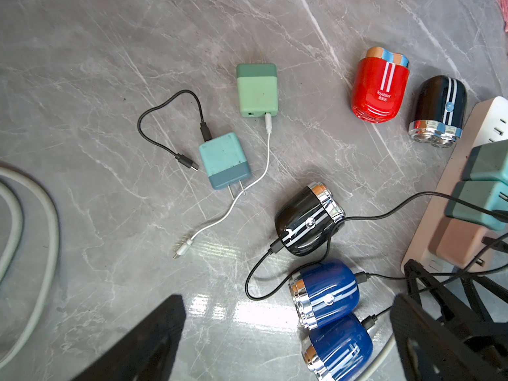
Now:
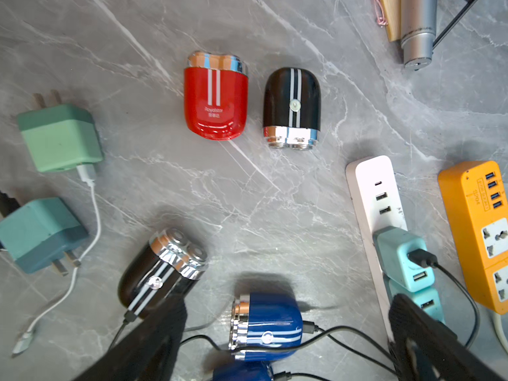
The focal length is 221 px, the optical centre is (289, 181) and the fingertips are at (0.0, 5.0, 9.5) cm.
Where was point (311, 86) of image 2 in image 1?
[462, 94]
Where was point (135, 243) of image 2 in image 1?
[283, 190]
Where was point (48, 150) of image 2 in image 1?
[254, 96]
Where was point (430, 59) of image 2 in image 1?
out of view
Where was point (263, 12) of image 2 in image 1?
[419, 28]
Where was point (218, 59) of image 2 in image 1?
[393, 55]
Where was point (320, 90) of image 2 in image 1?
[464, 100]
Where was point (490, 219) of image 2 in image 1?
out of view
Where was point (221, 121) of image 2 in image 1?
[383, 105]
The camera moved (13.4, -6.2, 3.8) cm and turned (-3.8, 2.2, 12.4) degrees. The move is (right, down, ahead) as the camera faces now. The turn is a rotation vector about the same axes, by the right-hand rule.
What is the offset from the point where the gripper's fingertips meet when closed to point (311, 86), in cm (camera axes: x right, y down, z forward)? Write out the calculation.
Same point in image 1: (462, 94)
Lens distortion: small
Corrected for the turn = (462, 94) rotated by (3.8, -2.2, -12.4) degrees = (430, 44)
Parallax in x = 430 − 311 = 119 px
Pixels from centre = 430 − 289 = 141 px
Depth = (focal length × move right − pixels from centre × move ahead) ÷ parallax = (221 × 13.4 − 141 × 3.8) ÷ 119 = (2961.4 − 535.8) ÷ 119 = 2425.6 ÷ 119 = 20.4 cm
Right of the camera ≈ 2.0 cm
Down from the camera ≈ -8.2 cm
From the fingertips = (right, down, depth) − fingertips = (2.0, -8.2, 20.4) − (0.0, 5.0, 9.5) = (2.0, -13.2, 10.9) cm
If I closed now, would that point be between the fingertips? no
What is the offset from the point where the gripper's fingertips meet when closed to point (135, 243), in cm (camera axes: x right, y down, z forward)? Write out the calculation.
Same point in image 1: (283, 190)
Lens distortion: small
Corrected for the turn = (283, 190) rotated by (3.8, -2.2, -12.4) degrees = (275, 177)
Parallax in x = 275 − 135 = 140 px
Pixels from centre = 275 − 289 = -14 px
Depth = (focal length × move right − pixels from centre × move ahead) ÷ parallax = (221 × 13.4 − (-14) × 3.8) ÷ 140 = (2961.4 − (-53.2)) ÷ 140 = 3014.6 ÷ 140 = 21.5 cm
Right of the camera ≈ -15.0 cm
Down from the camera ≈ 5.6 cm
From the fingertips = (right, down, depth) − fingertips = (-15.0, 5.6, 21.5) − (0.0, 5.0, 9.5) = (-15.0, 0.6, 12.0) cm
If I closed now, would that point be between the fingertips? no
